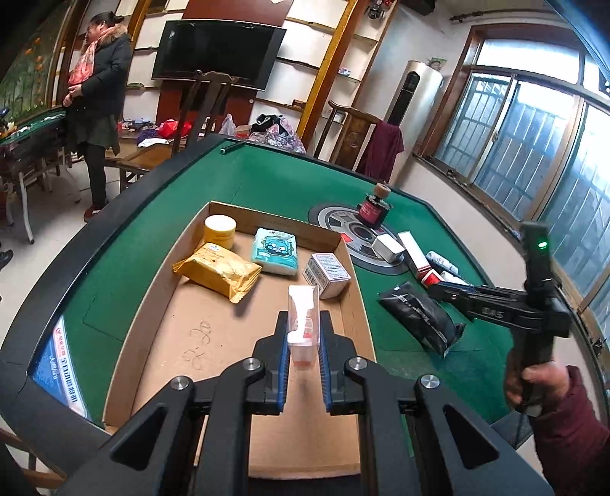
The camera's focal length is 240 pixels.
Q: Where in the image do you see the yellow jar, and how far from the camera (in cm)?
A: (x=220, y=230), 26 cm
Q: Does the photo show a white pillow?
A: no
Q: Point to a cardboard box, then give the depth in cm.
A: (x=214, y=328), 20 cm
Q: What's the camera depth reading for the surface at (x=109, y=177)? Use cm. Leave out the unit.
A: 145
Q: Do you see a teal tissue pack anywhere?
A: yes
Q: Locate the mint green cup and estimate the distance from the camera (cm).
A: no mint green cup visible
